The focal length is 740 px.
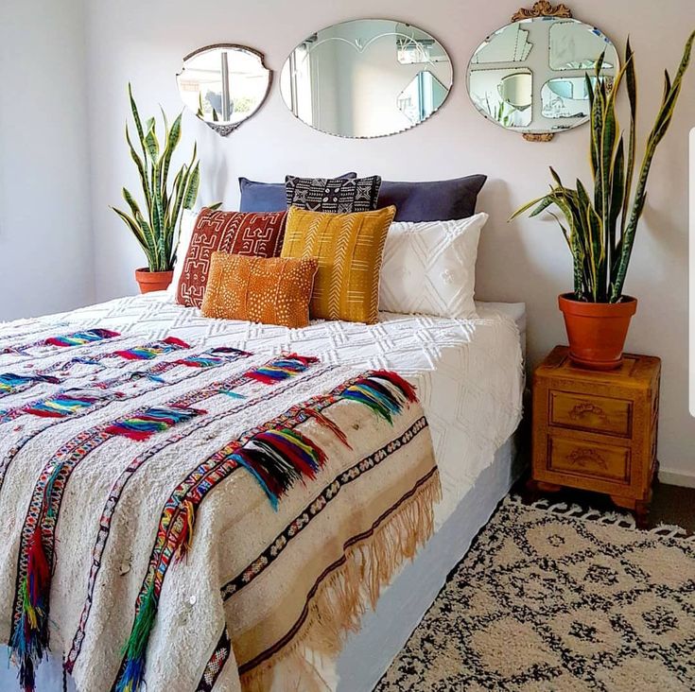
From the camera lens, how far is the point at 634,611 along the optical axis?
207cm

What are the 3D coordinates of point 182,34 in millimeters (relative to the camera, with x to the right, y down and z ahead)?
(-820, -1552, 3695)

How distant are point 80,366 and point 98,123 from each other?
8.15 ft

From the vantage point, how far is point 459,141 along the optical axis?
10.2 ft

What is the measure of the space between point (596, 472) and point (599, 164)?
42.7 inches

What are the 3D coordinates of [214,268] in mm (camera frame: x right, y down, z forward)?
(-499, -288, 2775)

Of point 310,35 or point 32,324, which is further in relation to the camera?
point 310,35

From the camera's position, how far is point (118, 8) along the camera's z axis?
388cm

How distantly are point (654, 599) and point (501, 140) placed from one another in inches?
71.8

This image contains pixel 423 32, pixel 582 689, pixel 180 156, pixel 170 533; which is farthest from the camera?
pixel 180 156

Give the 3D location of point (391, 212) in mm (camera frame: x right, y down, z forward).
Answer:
(164, -493, 2732)

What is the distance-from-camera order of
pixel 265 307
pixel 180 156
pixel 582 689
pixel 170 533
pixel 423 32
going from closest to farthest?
1. pixel 170 533
2. pixel 582 689
3. pixel 265 307
4. pixel 423 32
5. pixel 180 156

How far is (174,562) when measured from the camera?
4.09ft

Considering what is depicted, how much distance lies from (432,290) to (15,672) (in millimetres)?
1812

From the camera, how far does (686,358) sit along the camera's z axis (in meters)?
2.93

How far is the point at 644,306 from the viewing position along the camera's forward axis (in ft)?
9.48

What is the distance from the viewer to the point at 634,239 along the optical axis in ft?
9.36

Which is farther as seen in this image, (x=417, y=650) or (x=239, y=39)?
(x=239, y=39)

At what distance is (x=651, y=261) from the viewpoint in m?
2.85

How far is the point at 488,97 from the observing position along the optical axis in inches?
118

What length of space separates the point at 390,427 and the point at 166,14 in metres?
2.89

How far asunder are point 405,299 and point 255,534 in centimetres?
163

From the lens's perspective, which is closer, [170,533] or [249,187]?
[170,533]
